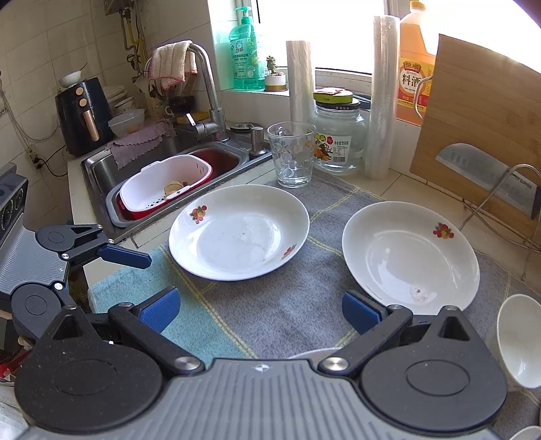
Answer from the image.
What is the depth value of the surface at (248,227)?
About 350 millimetres
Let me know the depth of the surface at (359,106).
About 383 millimetres
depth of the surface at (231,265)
About 299 millimetres
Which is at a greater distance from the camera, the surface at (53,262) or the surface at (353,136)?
The surface at (353,136)
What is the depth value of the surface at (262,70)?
About 626 millimetres
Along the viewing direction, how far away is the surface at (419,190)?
About 391 millimetres
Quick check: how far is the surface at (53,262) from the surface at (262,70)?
About 706 millimetres
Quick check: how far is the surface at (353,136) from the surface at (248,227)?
About 246 millimetres
